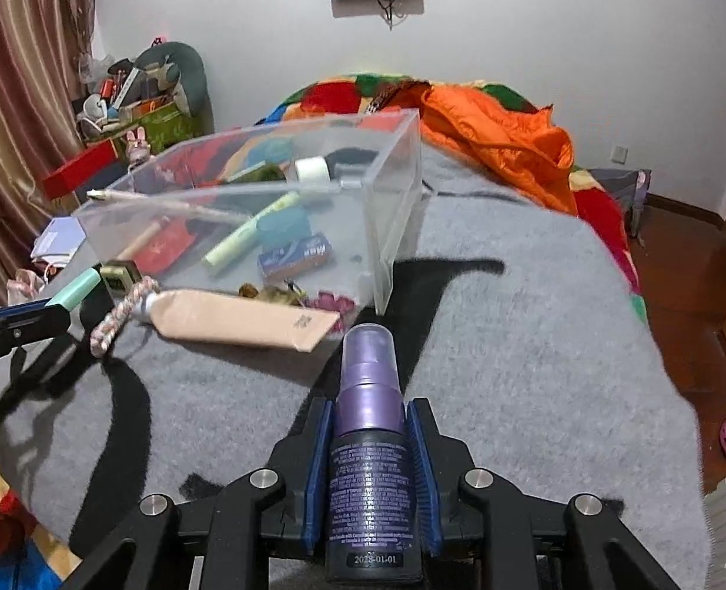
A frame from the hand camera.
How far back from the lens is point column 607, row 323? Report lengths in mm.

177 millimeters

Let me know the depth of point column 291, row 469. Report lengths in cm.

8.1 centimeters

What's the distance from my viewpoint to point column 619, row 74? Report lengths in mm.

1180 millimeters

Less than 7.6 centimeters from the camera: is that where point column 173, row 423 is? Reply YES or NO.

NO

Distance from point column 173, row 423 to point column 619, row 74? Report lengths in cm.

203.4 centimeters

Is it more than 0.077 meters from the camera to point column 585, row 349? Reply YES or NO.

YES

